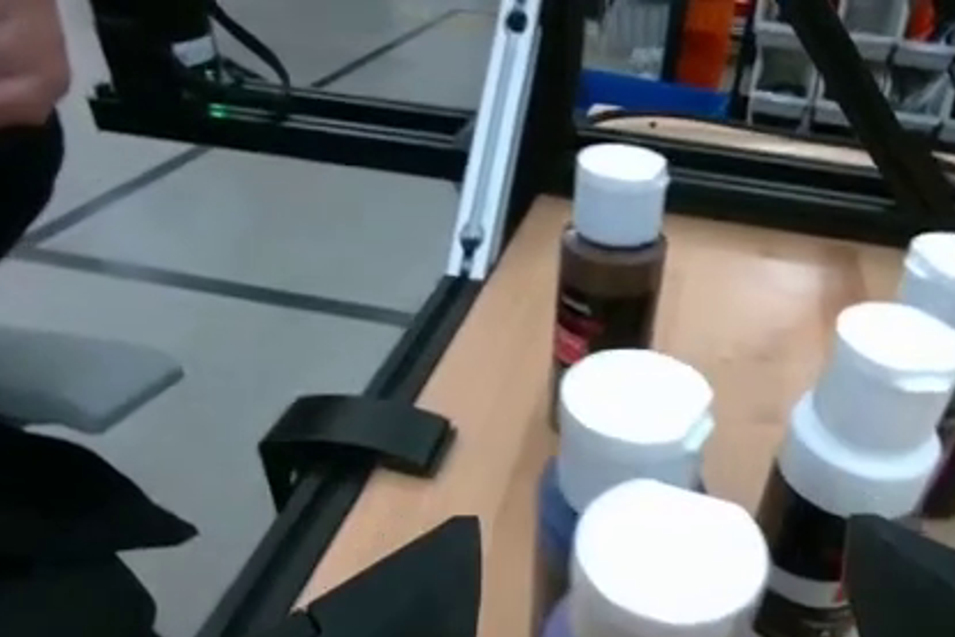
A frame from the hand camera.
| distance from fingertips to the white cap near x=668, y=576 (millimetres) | 12 |
